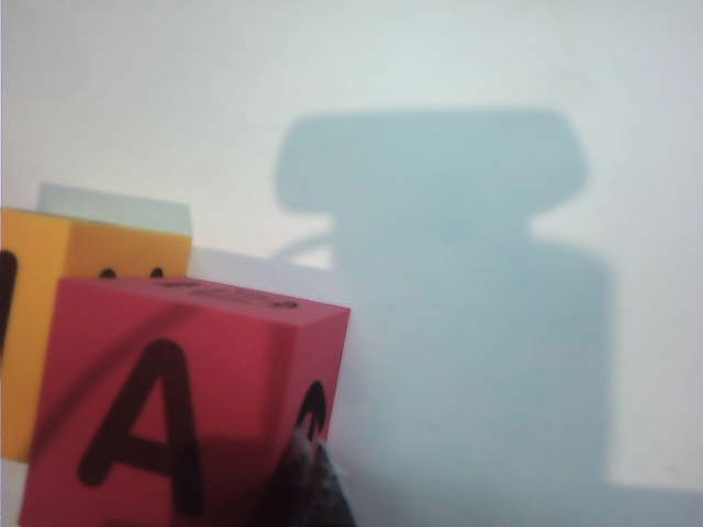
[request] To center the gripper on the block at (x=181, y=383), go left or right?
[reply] left
